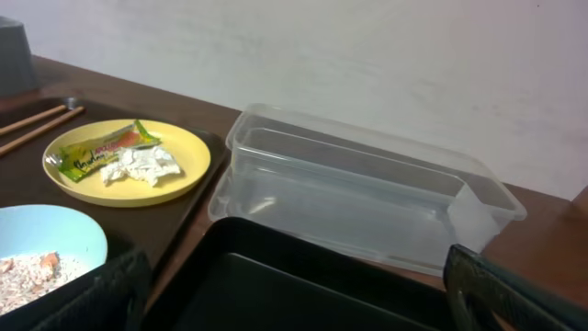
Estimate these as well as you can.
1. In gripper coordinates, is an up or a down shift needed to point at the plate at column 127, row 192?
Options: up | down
down
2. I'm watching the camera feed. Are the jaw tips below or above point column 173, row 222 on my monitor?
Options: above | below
below
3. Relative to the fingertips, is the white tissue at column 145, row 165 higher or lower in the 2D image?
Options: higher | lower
higher
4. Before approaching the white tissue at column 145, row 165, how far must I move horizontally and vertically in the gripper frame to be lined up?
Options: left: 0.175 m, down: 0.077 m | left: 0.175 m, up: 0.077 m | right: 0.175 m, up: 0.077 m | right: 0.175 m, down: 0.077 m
left: 0.175 m, down: 0.077 m
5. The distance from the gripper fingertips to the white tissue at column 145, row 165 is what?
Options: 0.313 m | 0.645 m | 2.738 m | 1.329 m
0.313 m
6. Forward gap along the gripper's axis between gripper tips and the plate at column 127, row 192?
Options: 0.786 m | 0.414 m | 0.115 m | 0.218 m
0.218 m
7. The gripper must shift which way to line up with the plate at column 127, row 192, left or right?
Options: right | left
left
